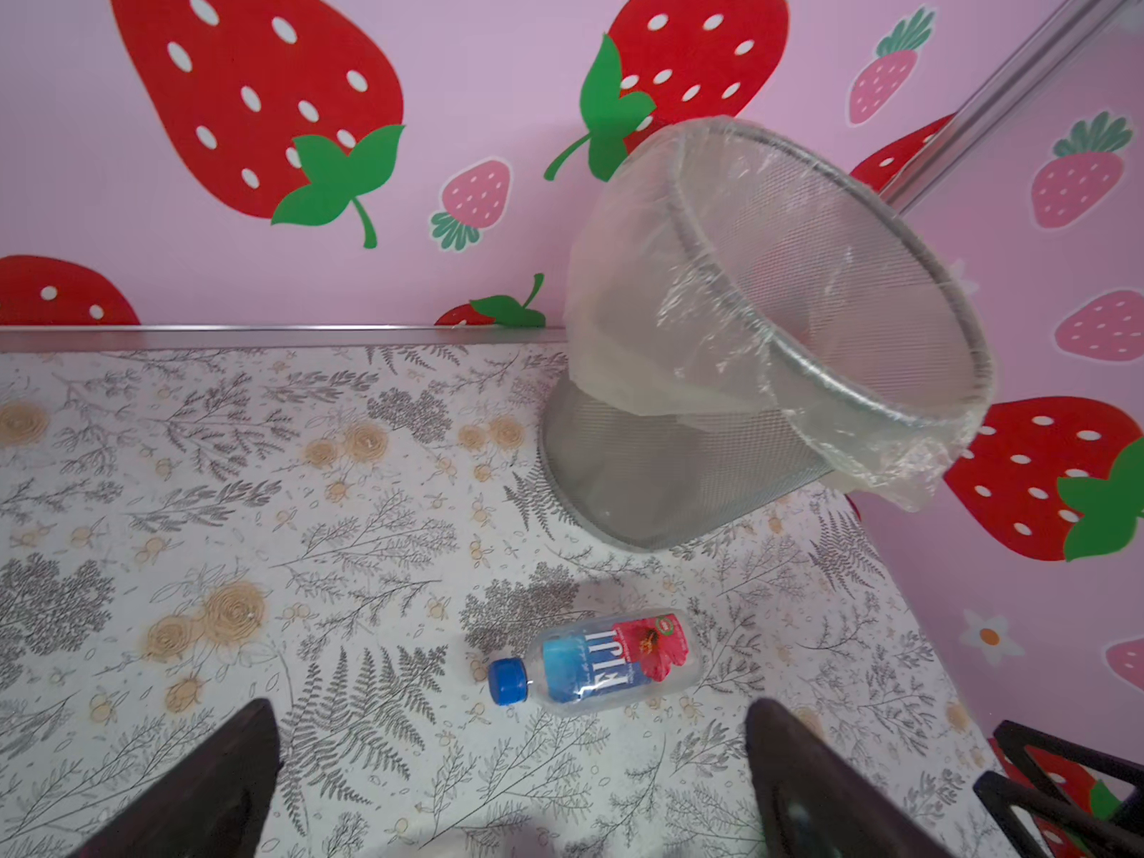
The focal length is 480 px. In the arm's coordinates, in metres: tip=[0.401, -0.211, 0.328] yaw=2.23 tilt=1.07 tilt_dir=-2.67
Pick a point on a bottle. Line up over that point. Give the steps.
Bottle: pixel (600, 663)
Going straight down, the gripper lands at: (384, 762)
Error right in the picture ≈ 0.145 m
Error up in the picture ≈ 0.057 m
Picture right, in the arm's axes = (cos(yaw), sin(yaw)) = (cos(2.23), sin(2.23)) = (-0.612, 0.790)
Picture up, in the arm's axes = (-sin(yaw), cos(yaw)) = (-0.790, -0.612)
Move = error right × picture right + error up × picture up = 0.145 × (-0.612, 0.790) + 0.057 × (-0.790, -0.612) = (-0.134, 0.080) m
Goal = tip + move = (0.401, -0.211) + (-0.134, 0.080) = (0.267, -0.131) m
Distance to move = √((-0.134)² + 0.080²) = 0.156 m
Lined up before the move (within 0.02 m)? 0.156 ≥ 0.02, so no
